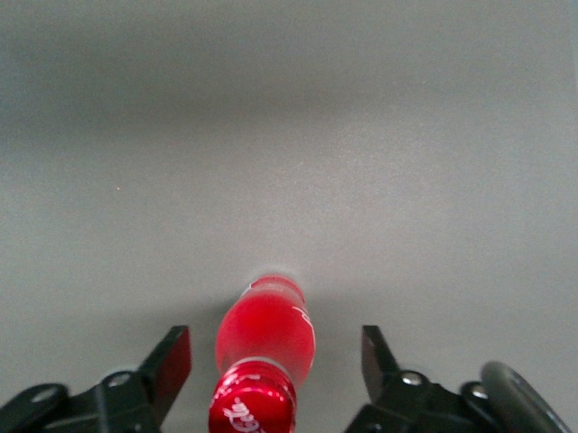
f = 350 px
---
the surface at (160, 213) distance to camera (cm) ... 28.2
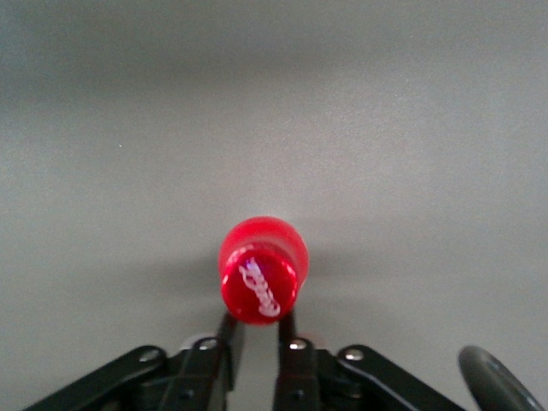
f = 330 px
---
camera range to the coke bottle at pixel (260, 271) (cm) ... 14.4
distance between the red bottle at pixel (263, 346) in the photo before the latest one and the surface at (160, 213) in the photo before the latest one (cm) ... 18.1
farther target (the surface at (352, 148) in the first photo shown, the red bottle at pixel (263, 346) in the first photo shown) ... surface at (352, 148) in the first photo shown
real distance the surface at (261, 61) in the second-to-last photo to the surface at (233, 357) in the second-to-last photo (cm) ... 24.1
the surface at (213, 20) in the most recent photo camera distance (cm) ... 28.2
